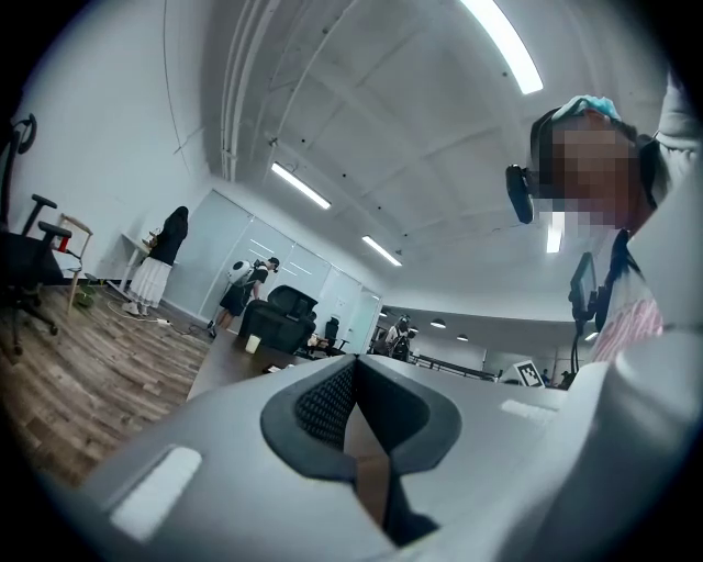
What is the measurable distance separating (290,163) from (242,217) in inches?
60.20

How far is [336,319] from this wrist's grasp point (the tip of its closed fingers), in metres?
4.230

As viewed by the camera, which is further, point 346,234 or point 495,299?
point 346,234

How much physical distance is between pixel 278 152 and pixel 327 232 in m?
2.194

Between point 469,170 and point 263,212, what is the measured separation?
4036mm

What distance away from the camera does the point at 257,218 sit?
124.82 inches

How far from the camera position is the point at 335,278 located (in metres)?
4.295

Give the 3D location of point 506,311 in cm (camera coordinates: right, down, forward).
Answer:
(309.8, 70.7, 263.5)

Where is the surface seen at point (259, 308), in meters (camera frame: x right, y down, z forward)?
(-0.551, 0.189, 0.877)

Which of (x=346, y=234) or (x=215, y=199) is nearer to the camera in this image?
(x=215, y=199)

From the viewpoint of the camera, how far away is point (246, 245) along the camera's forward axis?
3036 millimetres

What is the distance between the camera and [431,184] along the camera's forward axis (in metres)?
2.634

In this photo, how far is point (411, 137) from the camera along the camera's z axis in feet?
6.560

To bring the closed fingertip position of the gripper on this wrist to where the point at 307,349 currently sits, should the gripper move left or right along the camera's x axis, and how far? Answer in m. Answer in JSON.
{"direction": "left", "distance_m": 1.033}

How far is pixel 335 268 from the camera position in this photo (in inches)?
169.66

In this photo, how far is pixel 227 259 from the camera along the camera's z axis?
2.808 metres

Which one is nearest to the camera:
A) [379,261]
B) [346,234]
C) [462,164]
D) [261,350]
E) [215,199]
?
[261,350]

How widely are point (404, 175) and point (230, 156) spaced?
306.8 cm

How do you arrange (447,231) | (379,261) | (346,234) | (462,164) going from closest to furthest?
(462,164)
(447,231)
(346,234)
(379,261)

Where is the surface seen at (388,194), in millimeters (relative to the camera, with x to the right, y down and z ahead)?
(707, -1726, 3245)

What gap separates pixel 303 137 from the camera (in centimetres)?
250.5

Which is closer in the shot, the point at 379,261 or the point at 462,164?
the point at 462,164

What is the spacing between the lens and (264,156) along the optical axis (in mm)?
2790

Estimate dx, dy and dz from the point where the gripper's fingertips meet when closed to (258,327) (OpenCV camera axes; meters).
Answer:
(-0.587, 0.256, 0.786)

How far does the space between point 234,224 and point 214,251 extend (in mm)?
688

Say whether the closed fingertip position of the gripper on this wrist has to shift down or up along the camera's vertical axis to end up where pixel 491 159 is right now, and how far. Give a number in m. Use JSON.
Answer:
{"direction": "up", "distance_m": 1.790}

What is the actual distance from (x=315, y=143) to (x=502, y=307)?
4.934 meters
